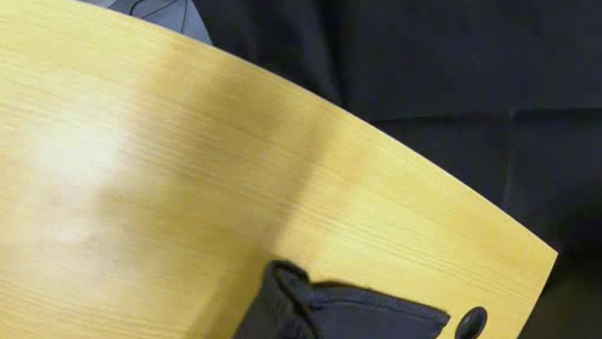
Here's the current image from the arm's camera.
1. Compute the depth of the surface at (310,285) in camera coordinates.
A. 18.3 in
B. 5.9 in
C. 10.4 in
C.
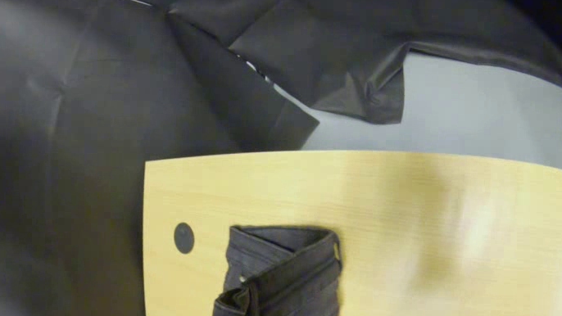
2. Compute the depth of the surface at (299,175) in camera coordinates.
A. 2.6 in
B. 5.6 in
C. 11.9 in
C.
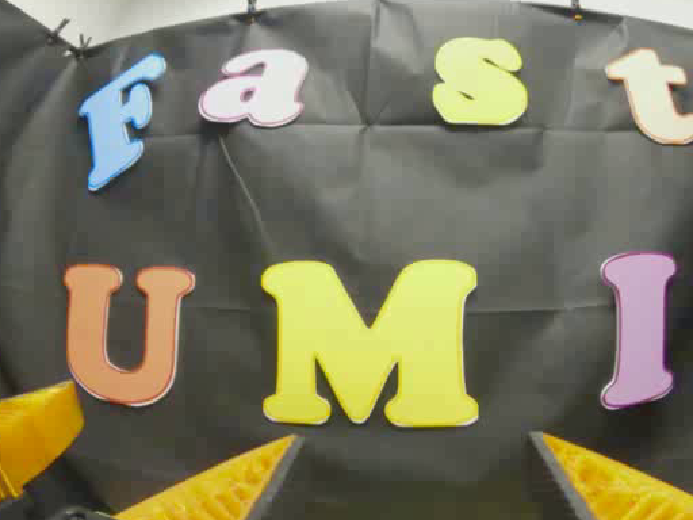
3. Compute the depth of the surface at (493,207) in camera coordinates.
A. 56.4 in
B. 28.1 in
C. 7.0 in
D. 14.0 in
B.
